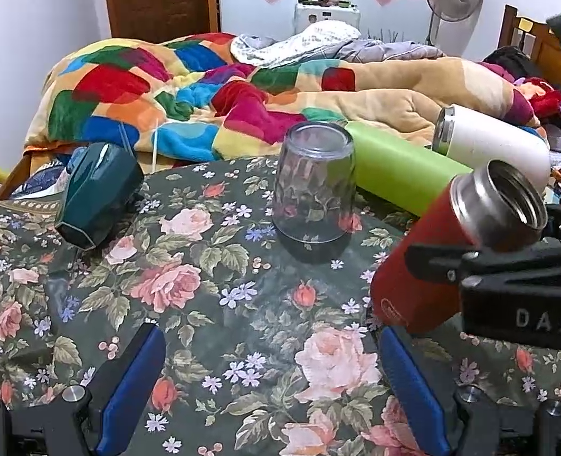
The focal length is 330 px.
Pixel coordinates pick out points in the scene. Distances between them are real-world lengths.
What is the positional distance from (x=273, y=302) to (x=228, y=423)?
9.6 cm

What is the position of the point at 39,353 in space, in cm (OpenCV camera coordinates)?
(-24.3, 12.4, 24.2)

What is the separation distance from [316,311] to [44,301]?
0.283m

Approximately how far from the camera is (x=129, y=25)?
7.075 feet

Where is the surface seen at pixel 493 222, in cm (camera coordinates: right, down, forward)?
(9.1, -0.3, 11.7)

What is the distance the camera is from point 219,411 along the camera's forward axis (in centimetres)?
18.3

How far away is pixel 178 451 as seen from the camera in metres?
0.162

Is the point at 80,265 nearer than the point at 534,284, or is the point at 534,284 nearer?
the point at 534,284

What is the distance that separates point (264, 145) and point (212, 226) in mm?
286

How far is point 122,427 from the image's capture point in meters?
0.067

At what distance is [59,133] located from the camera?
59.4cm

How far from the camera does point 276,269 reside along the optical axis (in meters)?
0.261

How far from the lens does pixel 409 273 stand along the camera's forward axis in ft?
0.543

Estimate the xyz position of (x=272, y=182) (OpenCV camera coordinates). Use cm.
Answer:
(-0.9, -4.7, 33.6)

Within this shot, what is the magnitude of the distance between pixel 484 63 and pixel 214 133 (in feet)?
4.501

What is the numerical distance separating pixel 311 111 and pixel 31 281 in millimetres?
594

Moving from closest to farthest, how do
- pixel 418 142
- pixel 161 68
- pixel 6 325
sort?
1. pixel 6 325
2. pixel 418 142
3. pixel 161 68

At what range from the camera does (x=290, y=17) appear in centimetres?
181.5

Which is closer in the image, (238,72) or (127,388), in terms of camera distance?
(127,388)

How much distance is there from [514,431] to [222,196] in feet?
1.010

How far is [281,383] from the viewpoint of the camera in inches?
7.76

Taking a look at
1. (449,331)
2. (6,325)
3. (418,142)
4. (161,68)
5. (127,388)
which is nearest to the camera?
(127,388)
